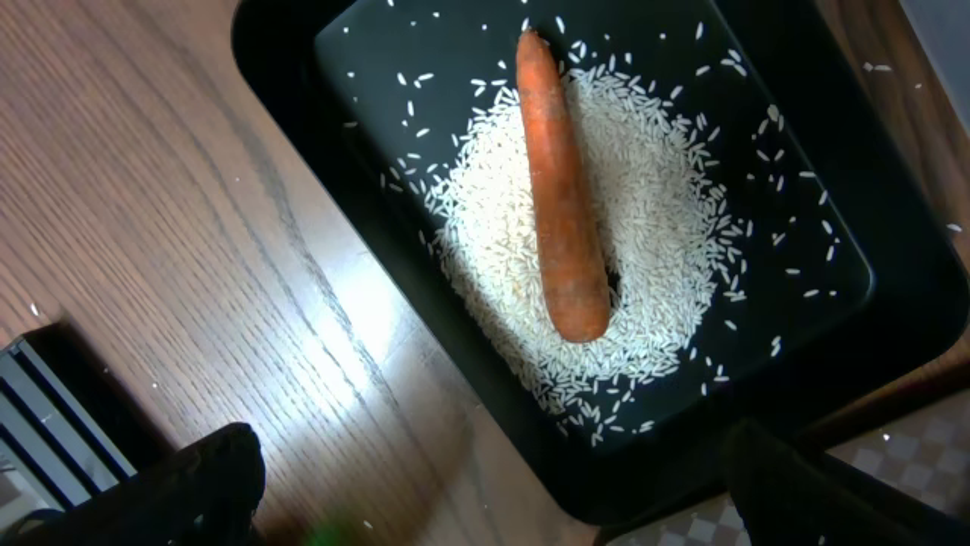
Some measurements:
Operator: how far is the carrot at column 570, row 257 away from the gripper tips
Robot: I'd put it at 0.124 m.
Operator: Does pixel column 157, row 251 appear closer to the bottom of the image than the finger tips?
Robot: No.
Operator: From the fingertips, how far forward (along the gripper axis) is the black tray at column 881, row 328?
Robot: Looks like 0.115 m.
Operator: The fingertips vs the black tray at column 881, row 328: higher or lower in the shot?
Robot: The fingertips are lower in the shot.
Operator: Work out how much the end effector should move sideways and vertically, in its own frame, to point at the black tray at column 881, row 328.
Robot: Aligning the claw with the black tray at column 881, row 328 in the gripper's own frame takes 0.177 m to the right and 0.046 m down.
